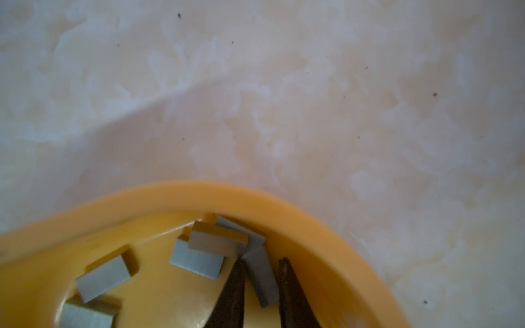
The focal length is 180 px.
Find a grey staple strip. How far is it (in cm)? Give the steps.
Pixel: (201, 262)
Edges: (173, 248), (221, 266)
Size in the image = sqrt((221 - 173)^2 + (266 - 248)^2) = 51 px
True size: about 2.5 cm
Depth = focal length * true size / size in the image = 180 * 2.5 / 51 = 8.8 cm
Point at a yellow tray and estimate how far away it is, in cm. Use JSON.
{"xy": [183, 306], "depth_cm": 10.0}
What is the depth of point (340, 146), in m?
0.10
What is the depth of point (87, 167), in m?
0.10
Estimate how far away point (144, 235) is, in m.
0.10
